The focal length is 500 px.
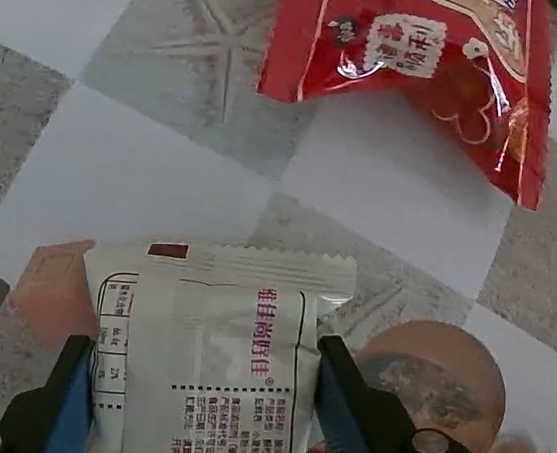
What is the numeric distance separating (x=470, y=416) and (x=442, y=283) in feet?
0.131

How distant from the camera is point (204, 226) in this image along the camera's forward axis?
0.429 ft

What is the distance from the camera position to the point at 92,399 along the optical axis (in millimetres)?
101

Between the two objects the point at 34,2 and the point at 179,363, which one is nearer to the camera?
the point at 179,363

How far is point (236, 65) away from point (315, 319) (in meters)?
0.076

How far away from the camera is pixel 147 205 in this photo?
13.0 cm

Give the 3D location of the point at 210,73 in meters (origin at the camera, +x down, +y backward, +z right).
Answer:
(-0.044, -0.138, -0.019)

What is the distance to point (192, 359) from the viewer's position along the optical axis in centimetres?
10.4

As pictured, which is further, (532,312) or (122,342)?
(532,312)

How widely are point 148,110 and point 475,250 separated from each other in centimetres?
10.2

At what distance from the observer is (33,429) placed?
7.5 centimetres

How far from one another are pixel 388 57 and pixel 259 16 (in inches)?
2.08

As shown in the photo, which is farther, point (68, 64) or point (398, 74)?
point (68, 64)

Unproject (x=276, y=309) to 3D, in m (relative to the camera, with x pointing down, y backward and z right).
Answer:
(0.018, -0.107, 0.000)

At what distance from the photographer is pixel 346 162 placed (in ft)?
0.452

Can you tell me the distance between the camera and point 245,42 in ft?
0.460

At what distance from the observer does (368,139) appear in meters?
0.140

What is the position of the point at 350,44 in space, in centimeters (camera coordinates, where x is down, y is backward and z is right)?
(-4.1, -10.9, 1.7)

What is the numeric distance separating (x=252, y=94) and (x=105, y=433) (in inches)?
3.82

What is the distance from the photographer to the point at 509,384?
5.26 inches
